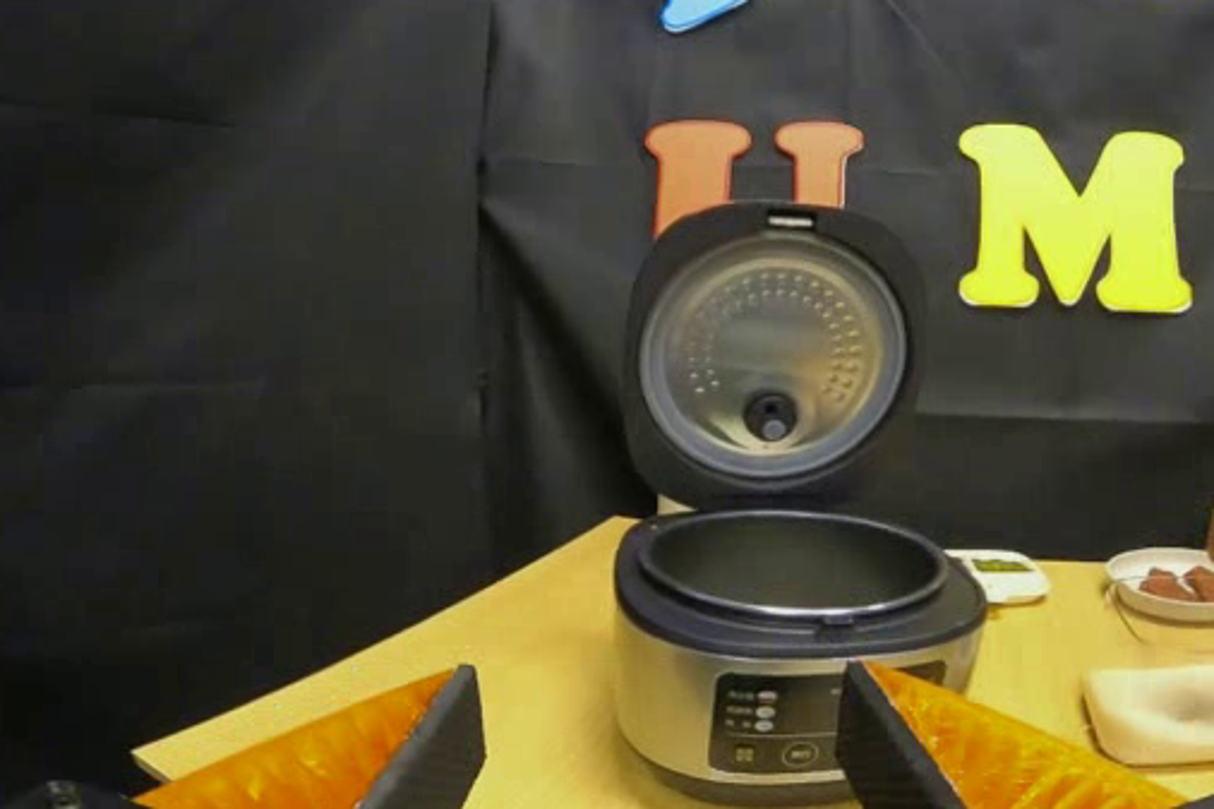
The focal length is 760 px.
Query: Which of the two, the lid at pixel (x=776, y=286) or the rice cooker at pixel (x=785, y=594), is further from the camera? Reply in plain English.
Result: As for the lid at pixel (x=776, y=286) and the rice cooker at pixel (x=785, y=594), the farther away is the lid.
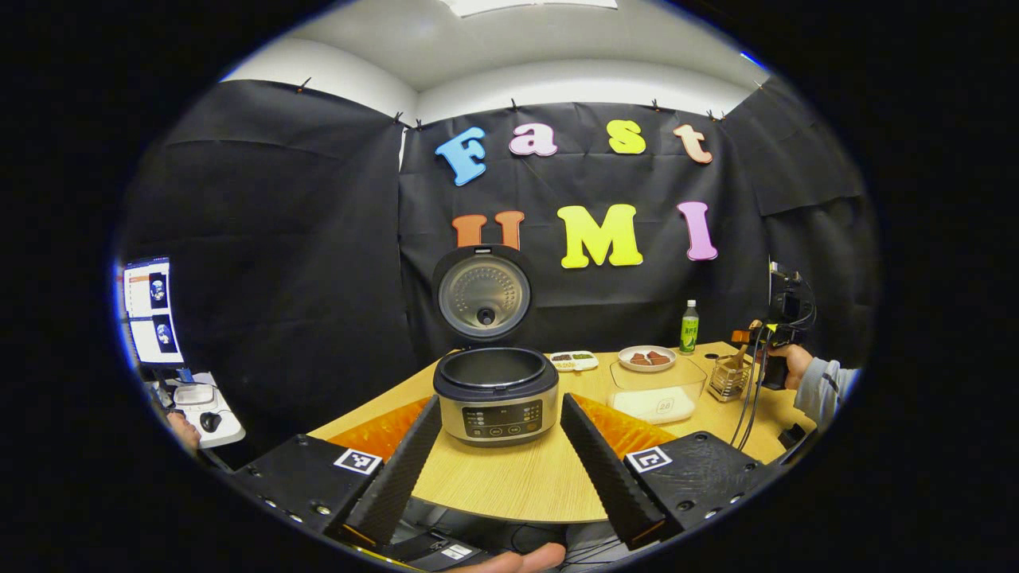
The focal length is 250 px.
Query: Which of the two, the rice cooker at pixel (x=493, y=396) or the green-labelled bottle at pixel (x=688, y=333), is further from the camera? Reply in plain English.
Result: As for the rice cooker at pixel (x=493, y=396) and the green-labelled bottle at pixel (x=688, y=333), the farther away is the green-labelled bottle.
